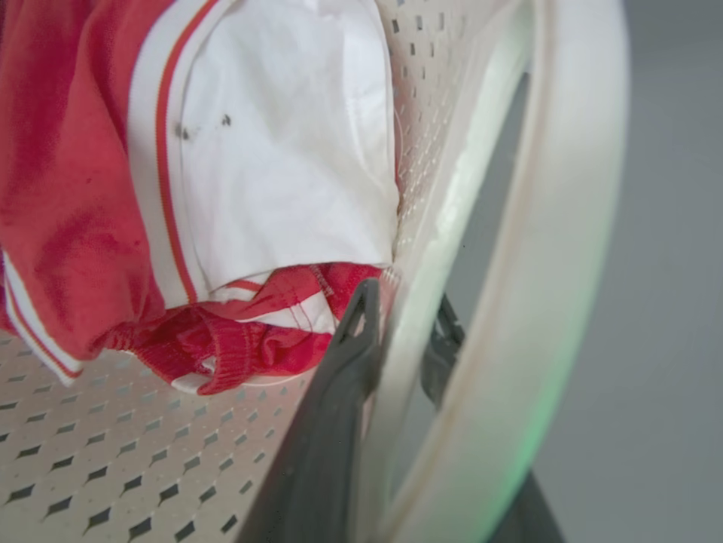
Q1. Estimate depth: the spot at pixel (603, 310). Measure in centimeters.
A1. 40.2 cm.

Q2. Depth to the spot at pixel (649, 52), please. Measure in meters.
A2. 0.428 m.

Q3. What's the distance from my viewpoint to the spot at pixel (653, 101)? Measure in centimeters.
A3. 42.0 cm.

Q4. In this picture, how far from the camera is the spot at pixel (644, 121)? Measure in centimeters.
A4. 41.4 cm.

